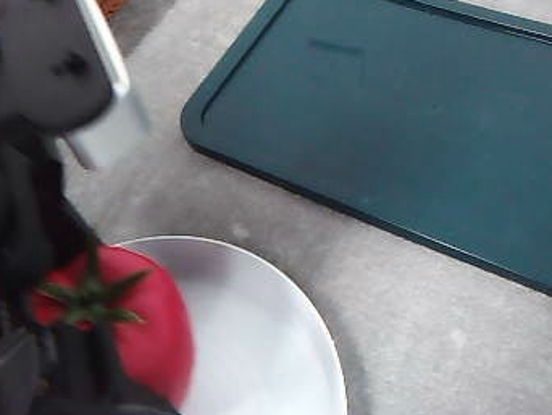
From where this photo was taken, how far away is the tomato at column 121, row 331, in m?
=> 0.264
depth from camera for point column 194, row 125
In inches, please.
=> 16.7
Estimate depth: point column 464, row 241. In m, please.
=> 0.358
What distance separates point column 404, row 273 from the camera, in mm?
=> 362
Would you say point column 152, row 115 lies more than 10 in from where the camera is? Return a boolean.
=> True
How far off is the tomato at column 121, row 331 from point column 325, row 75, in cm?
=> 22.8
